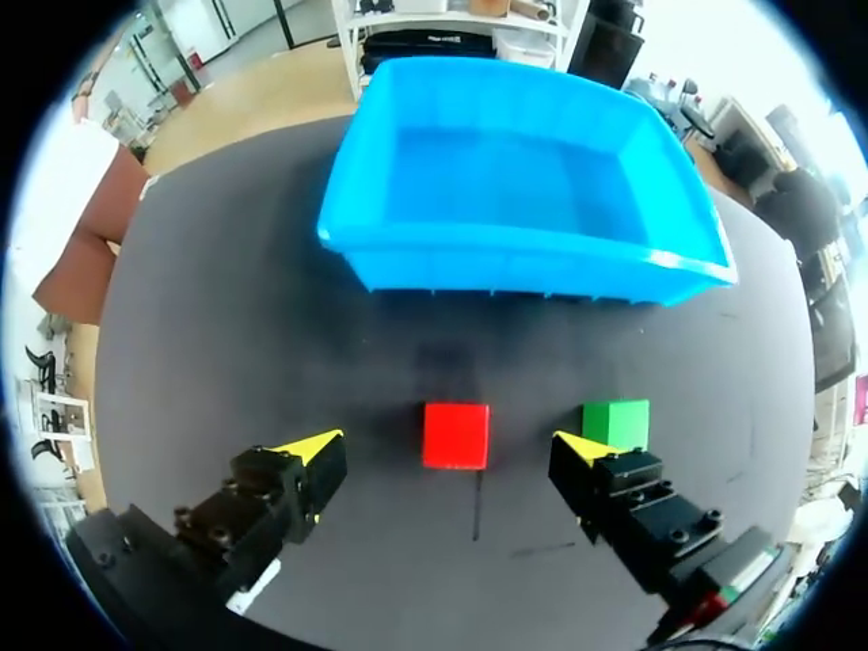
With respect to the red cube @ x=456, y=427, what is the relative position of the blue plastic box @ x=486, y=175 along the camera's left/right, up/down and forward/back axes?
(a) right: 2.4 cm / down: 15.7 cm / forward: 5.8 cm
(b) left: 2.4 cm / down: 15.7 cm / forward: 5.8 cm
(c) left: 2.4 cm / up: 15.7 cm / forward: 5.8 cm
(d) right: 2.4 cm / up: 15.7 cm / forward: 5.8 cm
d
To place the green cube @ x=616, y=423 at the red cube @ x=456, y=427, which direction across the image would it travel, left or right?
(a) left
(b) right
a
Is the red cube @ x=456, y=427 narrower than 7.1 cm or not?
(a) Yes
(b) No
a
The blue plastic box @ x=486, y=175 is the goal: which vertical direction on screen gets the green cube @ x=616, y=423 there?
(a) down
(b) up
b
Measured from the camera, is the green cube @ x=616, y=423 farther or closer than the blue plastic box @ x=486, y=175?
(a) farther
(b) closer
b
